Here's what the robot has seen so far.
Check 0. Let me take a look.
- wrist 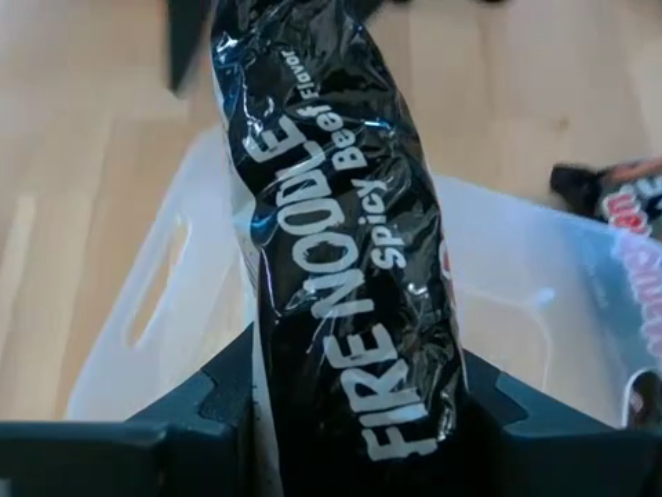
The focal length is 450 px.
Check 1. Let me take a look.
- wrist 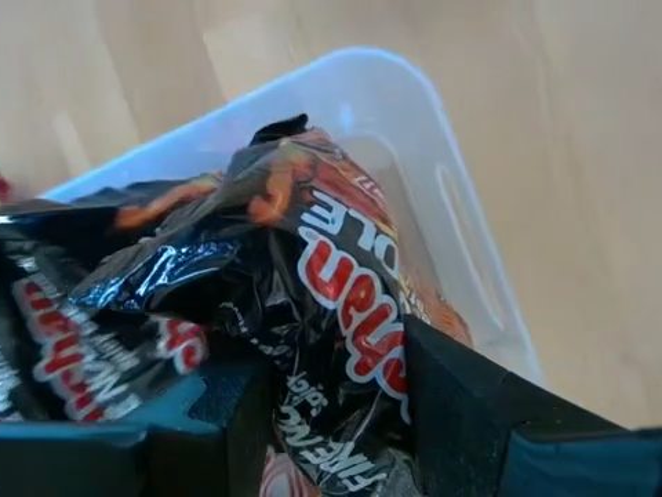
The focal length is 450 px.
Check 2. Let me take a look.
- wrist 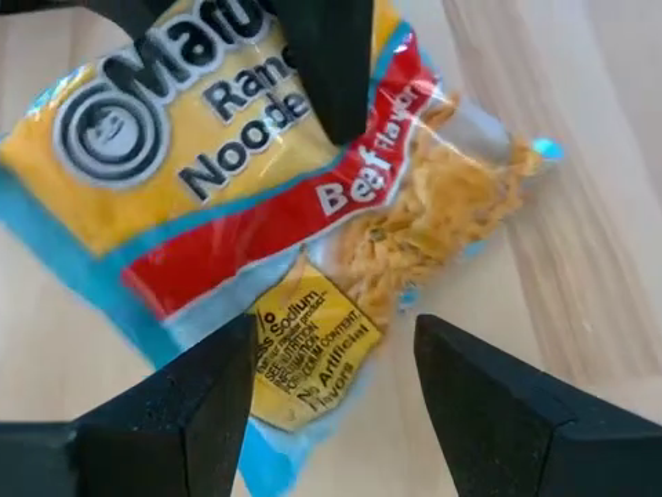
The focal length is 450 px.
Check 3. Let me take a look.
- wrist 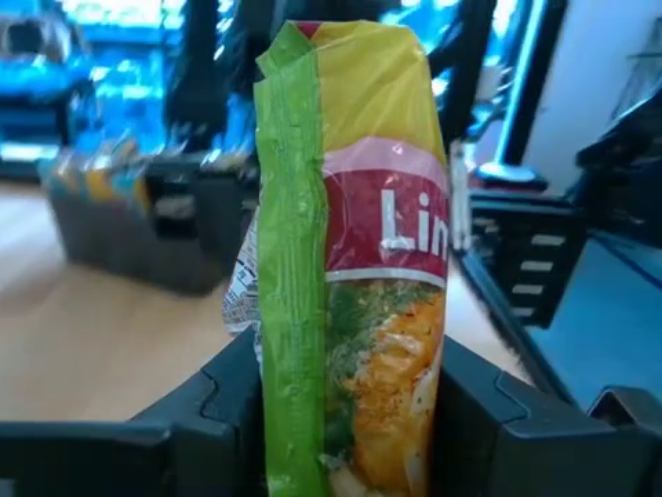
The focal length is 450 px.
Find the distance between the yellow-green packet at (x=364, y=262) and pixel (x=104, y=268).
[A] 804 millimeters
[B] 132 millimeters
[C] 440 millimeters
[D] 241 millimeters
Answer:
[C] 440 millimeters
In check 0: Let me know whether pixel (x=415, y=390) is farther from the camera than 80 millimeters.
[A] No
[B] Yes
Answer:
[A] No
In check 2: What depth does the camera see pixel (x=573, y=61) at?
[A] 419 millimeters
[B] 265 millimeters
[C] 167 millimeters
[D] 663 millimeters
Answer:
[C] 167 millimeters
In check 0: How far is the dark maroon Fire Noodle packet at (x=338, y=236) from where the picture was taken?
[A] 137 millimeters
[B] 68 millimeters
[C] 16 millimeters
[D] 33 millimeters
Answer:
[B] 68 millimeters
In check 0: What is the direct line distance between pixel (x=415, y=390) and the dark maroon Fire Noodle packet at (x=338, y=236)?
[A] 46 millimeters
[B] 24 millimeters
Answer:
[B] 24 millimeters
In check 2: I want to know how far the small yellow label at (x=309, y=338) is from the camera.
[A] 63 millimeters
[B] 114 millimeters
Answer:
[B] 114 millimeters
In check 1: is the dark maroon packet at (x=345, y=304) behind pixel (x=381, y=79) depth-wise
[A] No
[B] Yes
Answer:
[A] No
